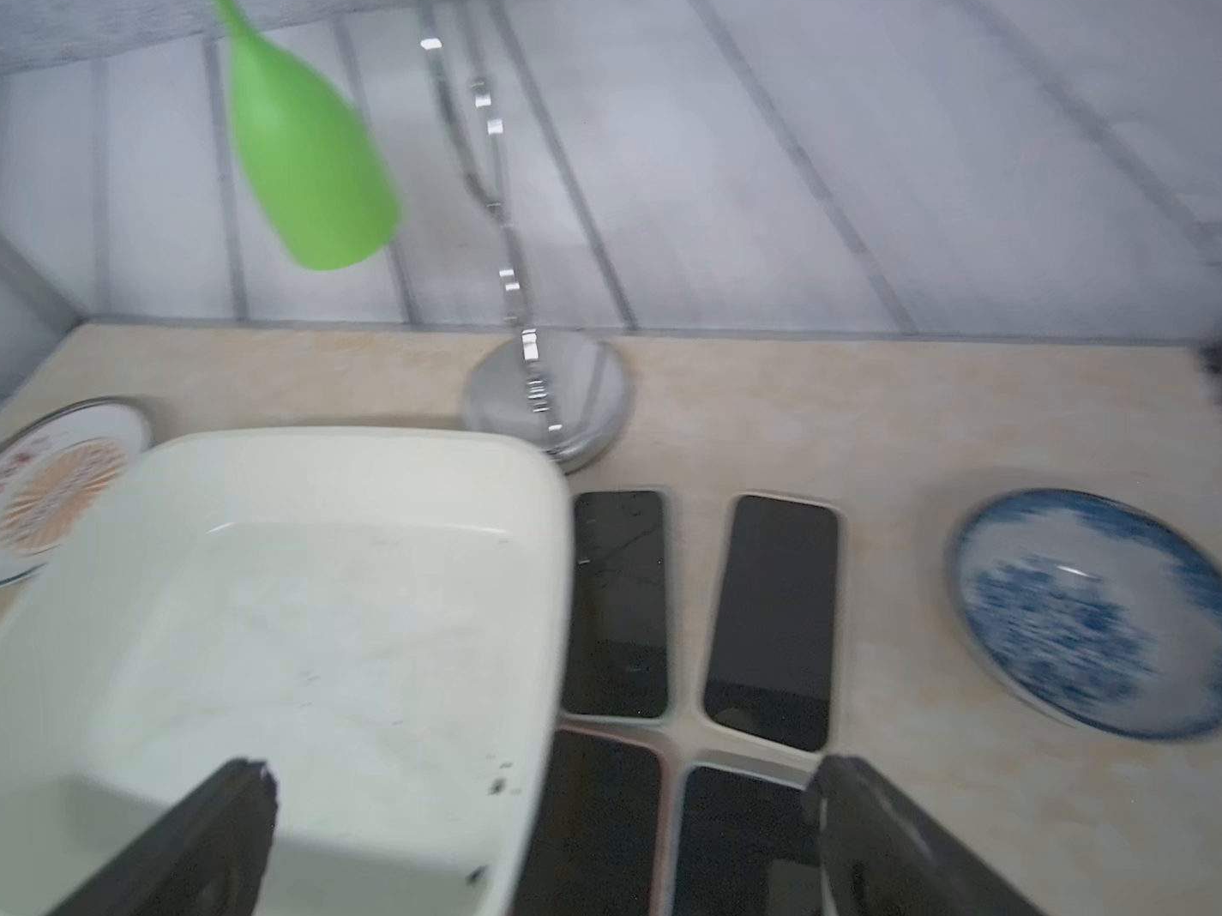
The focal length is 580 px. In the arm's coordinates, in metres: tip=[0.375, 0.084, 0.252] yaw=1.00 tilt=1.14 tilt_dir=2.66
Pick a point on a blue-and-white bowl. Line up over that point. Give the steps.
Blue-and-white bowl: at (1104, 614)
Where the gripper would land: (642, 868)
Offset right in the image ≈ 0.238 m
Offset up in the image ≈ 0.096 m
Image right, in the arm's axes = (cos(yaw), sin(yaw)) = (cos(1.00), sin(1.00)) = (0.540, 0.841)
Image up, in the arm's axes = (-sin(yaw), cos(yaw)) = (-0.841, 0.540)
Move = offset right · image right + offset up · image up = 0.238 · (0.540, 0.841) + 0.096 · (-0.841, 0.540) = (0.048, 0.252) m
Goal = tip + move = (0.375, 0.084) + (0.048, 0.252) = (0.423, 0.336) m
Length of the move = √(0.048² + 0.252²) = 0.257 m
Lined up already (within 0.02 m)? 0.257 ≥ 0.02, so no
